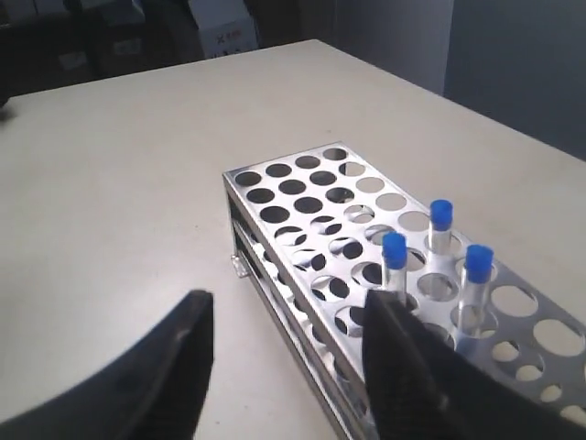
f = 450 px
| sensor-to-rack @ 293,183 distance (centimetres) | 34.4 |
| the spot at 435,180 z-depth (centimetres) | 48.9 |
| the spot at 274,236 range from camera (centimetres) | 29.0 |
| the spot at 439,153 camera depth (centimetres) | 53.5 |
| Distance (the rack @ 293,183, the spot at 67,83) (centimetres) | 165.9 |
